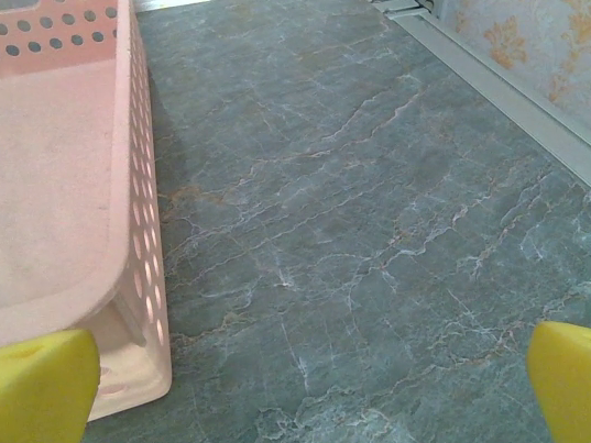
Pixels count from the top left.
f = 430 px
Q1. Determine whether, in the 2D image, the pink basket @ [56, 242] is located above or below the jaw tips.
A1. Above.

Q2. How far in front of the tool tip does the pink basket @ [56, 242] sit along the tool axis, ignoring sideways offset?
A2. About 0.104 m.

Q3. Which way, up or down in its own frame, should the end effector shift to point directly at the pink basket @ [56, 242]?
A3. Down.

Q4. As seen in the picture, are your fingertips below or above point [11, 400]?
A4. Above.

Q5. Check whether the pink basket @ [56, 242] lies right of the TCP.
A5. No

